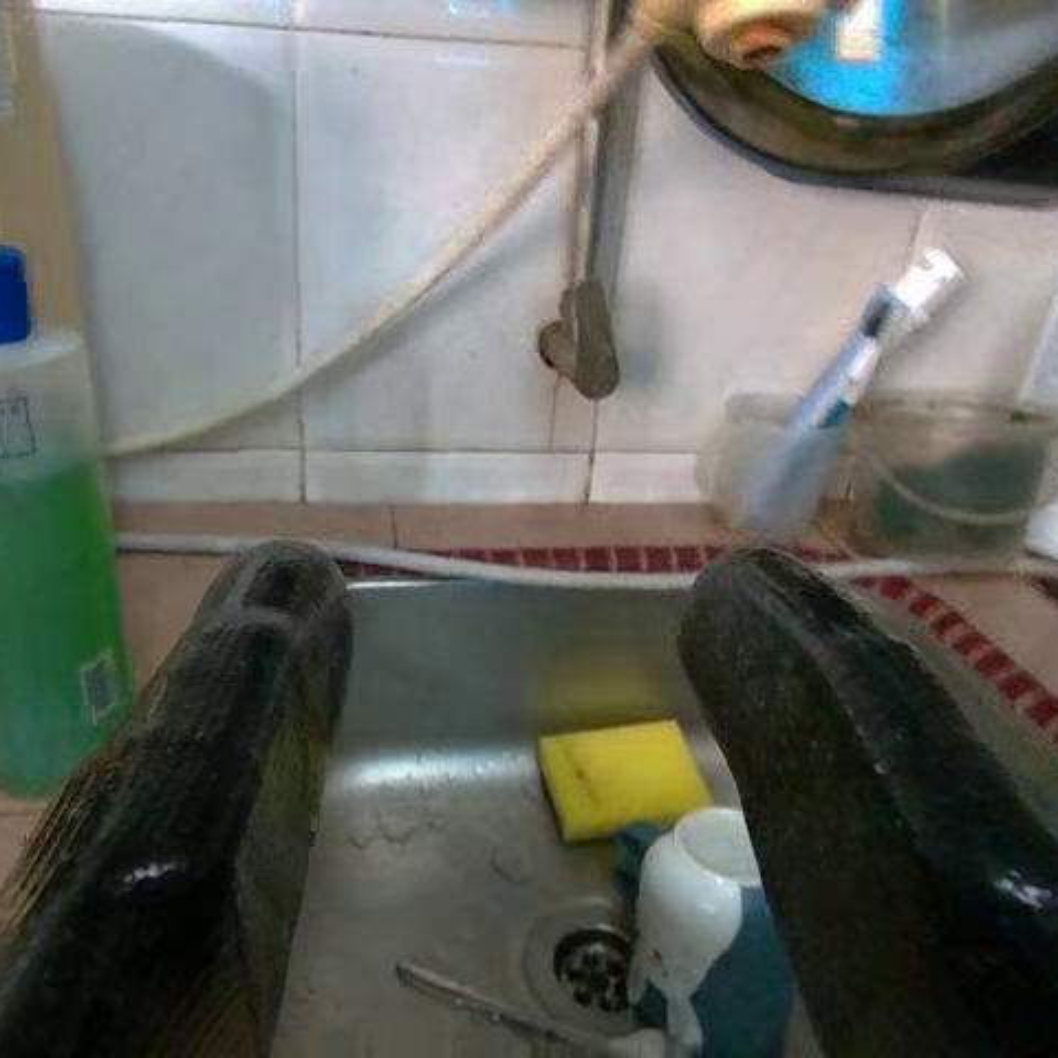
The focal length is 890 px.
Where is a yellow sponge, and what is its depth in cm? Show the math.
Position in the image: (618, 776)
Endpoints: (549, 792), (692, 764)
Span in pixels = √((692 − 549)² + (792 − 764)²) = 146 px
True span ≈ 9.4 cm
Depth = focal length × true span ÷ span in pixels = 890 × 9.4 ÷ 146 = 57.3 cm
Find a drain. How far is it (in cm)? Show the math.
Position in the image: (594, 957)
Endpoints: (588, 1009), (594, 930)
Span in pixels = √((594 − 588)² + (1009 − 930)²) = 79 px
True span ≈ 4.3 cm
Depth = focal length × true span ÷ span in pixels = 890 × 4.3 ÷ 79 = 48.4 cm
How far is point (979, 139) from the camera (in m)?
0.474
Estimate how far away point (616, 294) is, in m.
0.553
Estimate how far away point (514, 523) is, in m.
0.581
